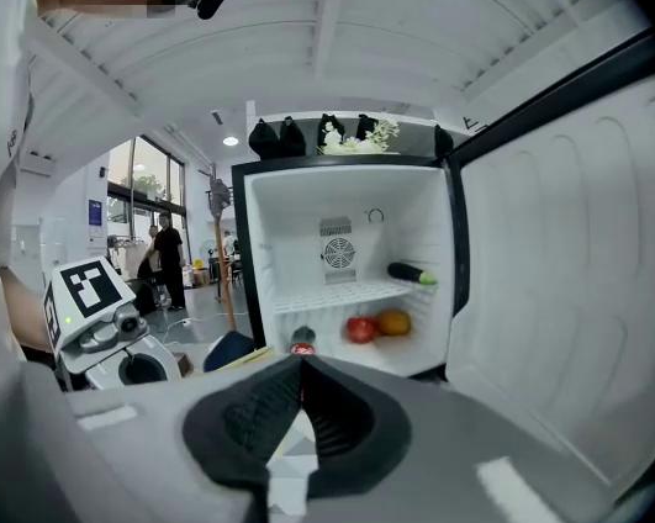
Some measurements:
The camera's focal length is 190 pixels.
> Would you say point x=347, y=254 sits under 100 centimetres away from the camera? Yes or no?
yes
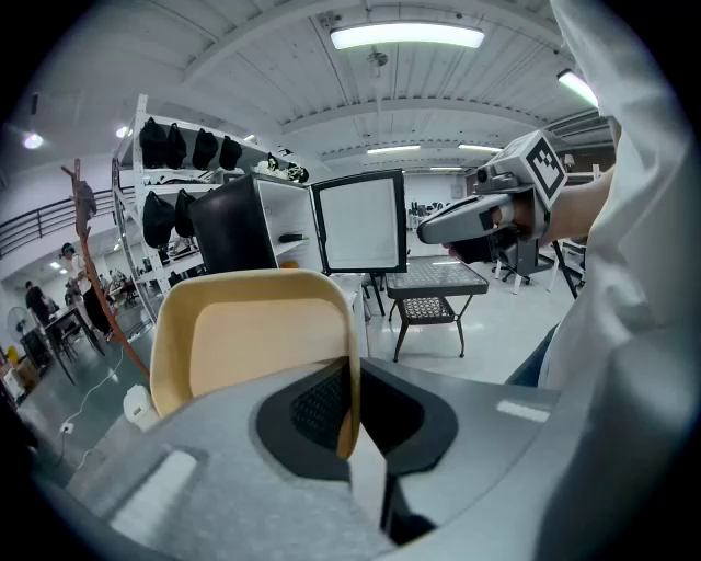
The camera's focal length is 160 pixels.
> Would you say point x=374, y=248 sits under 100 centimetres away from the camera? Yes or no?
yes
